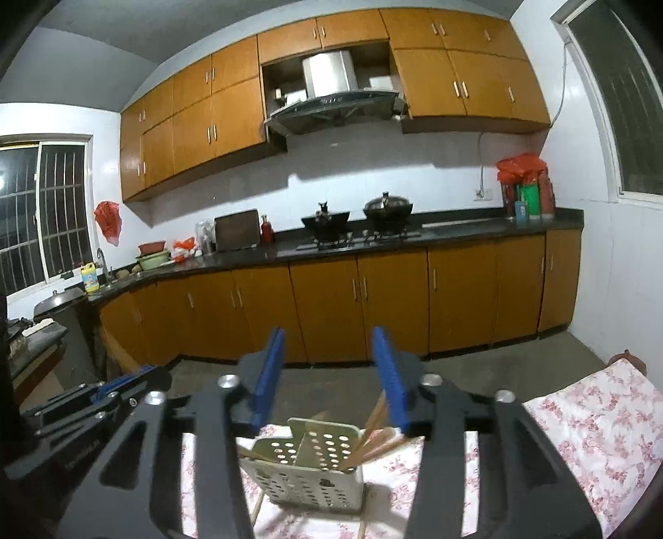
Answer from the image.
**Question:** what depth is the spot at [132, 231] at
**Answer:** 1.95 m

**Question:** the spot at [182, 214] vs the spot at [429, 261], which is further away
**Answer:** The spot at [182, 214]

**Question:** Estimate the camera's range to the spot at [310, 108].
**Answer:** 1.31 m

